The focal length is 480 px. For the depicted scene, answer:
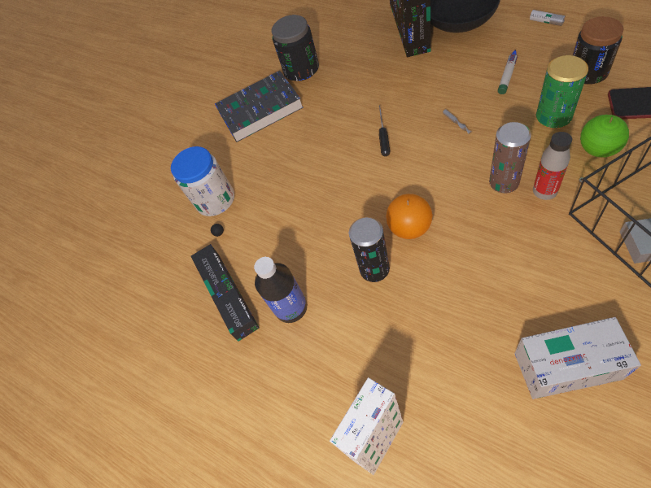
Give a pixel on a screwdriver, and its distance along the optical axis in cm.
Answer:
(383, 139), 98.0 cm

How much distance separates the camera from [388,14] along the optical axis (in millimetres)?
1205

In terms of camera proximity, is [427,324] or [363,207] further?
[363,207]

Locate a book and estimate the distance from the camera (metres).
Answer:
(259,106), 1.086 metres

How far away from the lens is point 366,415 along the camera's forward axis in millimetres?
559

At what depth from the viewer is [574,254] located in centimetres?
79.8

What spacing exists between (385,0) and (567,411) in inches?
40.86

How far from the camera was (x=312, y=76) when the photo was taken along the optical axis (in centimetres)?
114.0

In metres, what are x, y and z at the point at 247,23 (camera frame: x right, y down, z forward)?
(-0.209, -0.594, 1.302)

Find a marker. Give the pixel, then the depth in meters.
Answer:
(507,73), 1.004 meters

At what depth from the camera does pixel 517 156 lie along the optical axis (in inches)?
31.14

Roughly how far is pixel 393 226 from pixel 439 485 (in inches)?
15.80

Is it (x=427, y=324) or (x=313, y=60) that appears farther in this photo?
(x=313, y=60)

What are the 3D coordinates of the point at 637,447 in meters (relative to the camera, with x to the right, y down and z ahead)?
(0.416, 0.272, 0.646)

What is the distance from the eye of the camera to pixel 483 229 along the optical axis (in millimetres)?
853

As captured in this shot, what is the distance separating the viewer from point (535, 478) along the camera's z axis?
0.651m

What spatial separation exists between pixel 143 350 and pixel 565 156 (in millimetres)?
785

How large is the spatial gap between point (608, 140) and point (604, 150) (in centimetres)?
1.9

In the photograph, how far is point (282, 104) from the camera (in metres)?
1.074

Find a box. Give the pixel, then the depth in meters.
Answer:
(225, 293), 0.843 meters

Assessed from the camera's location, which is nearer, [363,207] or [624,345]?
[624,345]
